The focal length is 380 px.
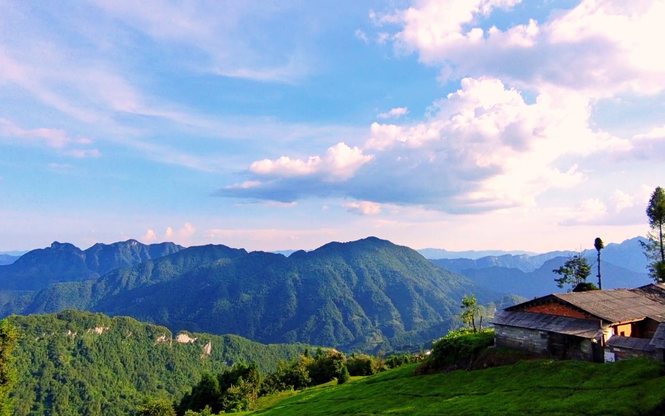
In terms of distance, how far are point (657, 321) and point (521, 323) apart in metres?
10.2

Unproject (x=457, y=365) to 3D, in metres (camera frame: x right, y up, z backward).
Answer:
(12.07, -15.10, -36.47)

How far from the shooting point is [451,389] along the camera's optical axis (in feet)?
99.3

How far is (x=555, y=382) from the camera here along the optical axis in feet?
80.5

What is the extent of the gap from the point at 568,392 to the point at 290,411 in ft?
95.3

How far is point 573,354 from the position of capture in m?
29.0

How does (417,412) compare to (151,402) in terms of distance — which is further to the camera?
(151,402)

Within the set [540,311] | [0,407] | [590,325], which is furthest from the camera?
[0,407]

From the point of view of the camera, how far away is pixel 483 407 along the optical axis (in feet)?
75.0

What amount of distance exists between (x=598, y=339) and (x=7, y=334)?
61.7 m

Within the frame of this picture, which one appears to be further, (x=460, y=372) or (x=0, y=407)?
(x=0, y=407)

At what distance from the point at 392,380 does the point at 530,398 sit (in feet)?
68.6

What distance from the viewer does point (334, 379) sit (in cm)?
7344

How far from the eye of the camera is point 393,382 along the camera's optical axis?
1581 inches

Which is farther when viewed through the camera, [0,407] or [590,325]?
[0,407]

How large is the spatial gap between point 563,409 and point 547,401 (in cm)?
207

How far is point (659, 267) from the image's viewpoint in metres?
52.5

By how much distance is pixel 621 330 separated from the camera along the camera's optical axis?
29906mm

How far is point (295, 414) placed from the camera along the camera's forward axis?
125 ft

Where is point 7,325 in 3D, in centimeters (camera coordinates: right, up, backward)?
(-3983, -1441, -4641)

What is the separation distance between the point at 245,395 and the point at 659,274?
68.5 meters

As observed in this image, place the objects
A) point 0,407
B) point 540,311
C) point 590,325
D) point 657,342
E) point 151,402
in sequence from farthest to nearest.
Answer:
point 151,402, point 0,407, point 540,311, point 590,325, point 657,342

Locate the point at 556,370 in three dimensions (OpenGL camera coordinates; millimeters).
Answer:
(15799, -11465, -26703)
